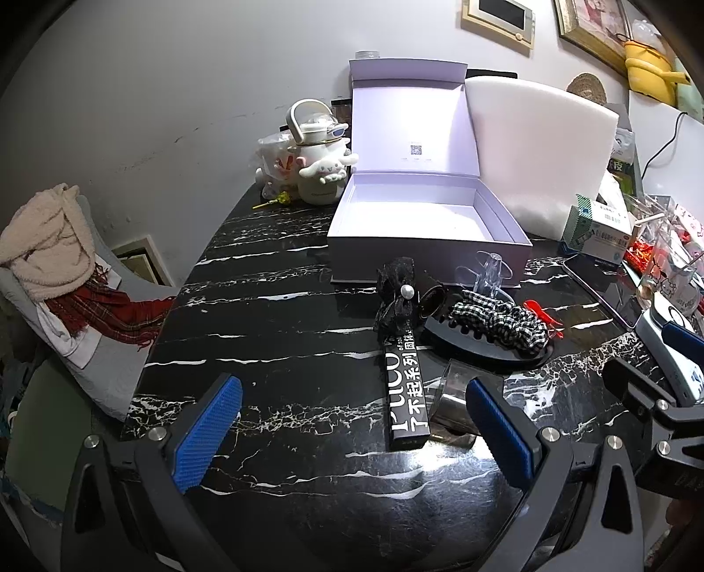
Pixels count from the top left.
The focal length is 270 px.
1. Find the distance between the long black carton at <405, 396> and the camera. Measure in inches. Round it.
7
2. Which sits further from the lens, the white foam block at <541, 154> or the checkered scrunchie at <505, 323>?
white foam block
3. I'm checking: the black marbled counter at <273, 334> further than 4.4in from the camera? Reply YES or NO.
YES.
4. How far does the point at <278, 116> lie from the point of view of this shot? Measure in inches. Round it.
22
